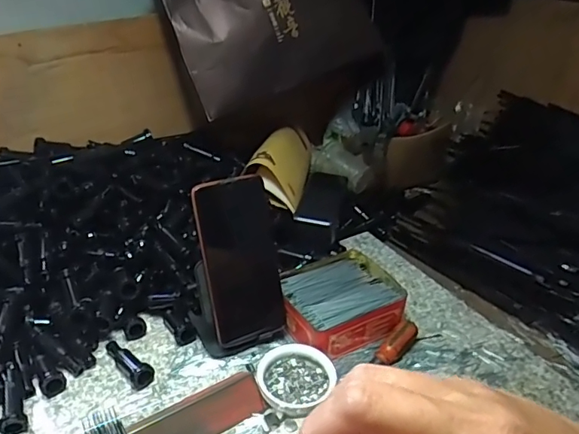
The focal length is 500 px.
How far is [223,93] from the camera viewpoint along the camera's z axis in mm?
657

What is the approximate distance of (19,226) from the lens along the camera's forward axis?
0.563 metres

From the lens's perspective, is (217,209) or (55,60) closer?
(55,60)

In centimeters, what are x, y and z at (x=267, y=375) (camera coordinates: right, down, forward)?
(-2.2, 15.7, 49.2)

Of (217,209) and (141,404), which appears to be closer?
(141,404)

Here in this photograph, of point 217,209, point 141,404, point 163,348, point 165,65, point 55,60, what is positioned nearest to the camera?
point 141,404

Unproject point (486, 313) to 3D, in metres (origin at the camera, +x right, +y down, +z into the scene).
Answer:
(0.246, 0.121, 0.650)

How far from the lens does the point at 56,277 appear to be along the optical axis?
53.1 centimetres

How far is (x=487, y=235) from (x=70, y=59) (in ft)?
2.021

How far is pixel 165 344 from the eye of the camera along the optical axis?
21.14 inches

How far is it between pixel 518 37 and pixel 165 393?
0.756 meters

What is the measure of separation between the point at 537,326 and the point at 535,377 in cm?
10.5

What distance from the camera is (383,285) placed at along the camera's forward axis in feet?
1.928

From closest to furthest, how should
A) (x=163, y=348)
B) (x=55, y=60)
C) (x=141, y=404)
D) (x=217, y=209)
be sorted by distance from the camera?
1. (x=141, y=404)
2. (x=163, y=348)
3. (x=55, y=60)
4. (x=217, y=209)

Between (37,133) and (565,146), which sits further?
(565,146)

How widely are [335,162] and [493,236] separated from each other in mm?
261

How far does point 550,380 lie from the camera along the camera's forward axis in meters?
0.519

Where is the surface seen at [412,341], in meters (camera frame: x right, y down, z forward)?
(0.132, 0.135, 0.553)

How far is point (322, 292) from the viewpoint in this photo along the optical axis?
56.4cm

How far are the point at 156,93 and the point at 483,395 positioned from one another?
647 mm

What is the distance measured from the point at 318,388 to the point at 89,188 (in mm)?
364

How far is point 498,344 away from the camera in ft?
1.836

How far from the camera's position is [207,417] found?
45.7 centimetres
